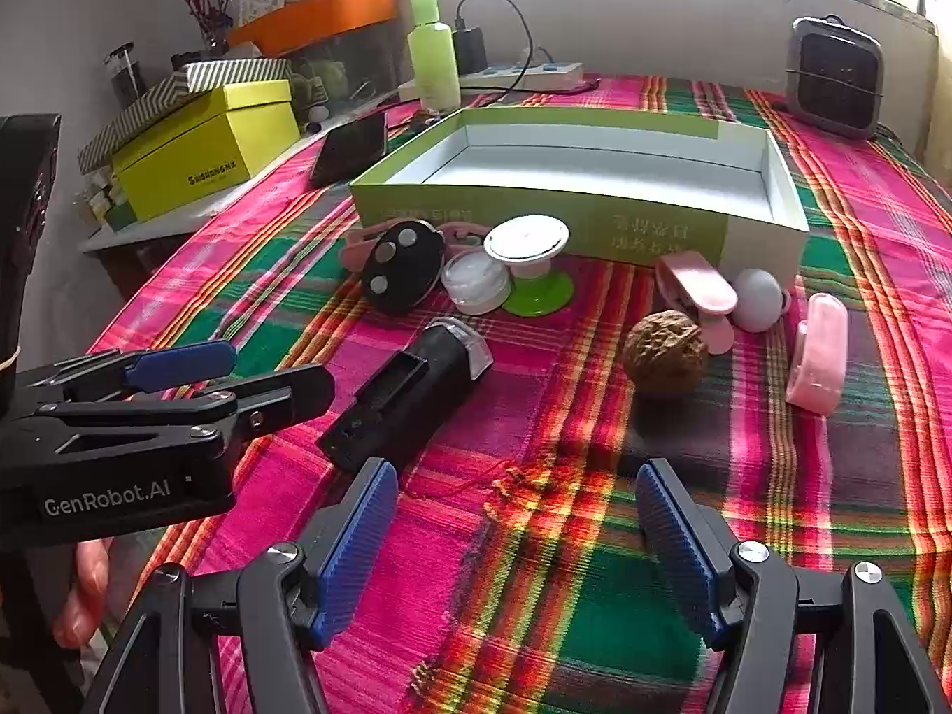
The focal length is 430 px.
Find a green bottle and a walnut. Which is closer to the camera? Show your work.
Green bottle: at (431, 40), depth ≈ 37.3 cm
Walnut: at (664, 350), depth ≈ 13.1 cm
Depths: 13.1 < 37.3
Closer: walnut
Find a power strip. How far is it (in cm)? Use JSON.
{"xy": [544, 78], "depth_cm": 45.1}
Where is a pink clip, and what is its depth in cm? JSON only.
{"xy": [816, 377], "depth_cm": 11.8}
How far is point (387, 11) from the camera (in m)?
0.525
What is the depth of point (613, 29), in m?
0.519
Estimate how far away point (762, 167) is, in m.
0.247
